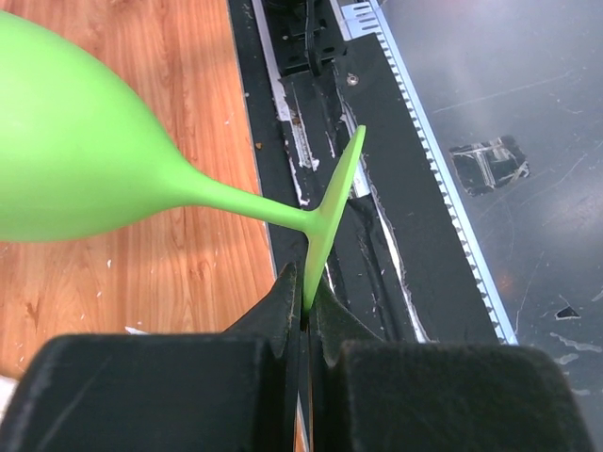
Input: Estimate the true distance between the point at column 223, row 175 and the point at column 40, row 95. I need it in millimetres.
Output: 226 millimetres
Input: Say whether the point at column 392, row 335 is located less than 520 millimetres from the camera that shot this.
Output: yep
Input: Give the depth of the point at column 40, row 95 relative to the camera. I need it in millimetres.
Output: 103 millimetres
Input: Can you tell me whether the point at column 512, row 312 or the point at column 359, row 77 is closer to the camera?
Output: the point at column 512, row 312
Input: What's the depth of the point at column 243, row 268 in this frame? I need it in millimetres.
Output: 297 millimetres
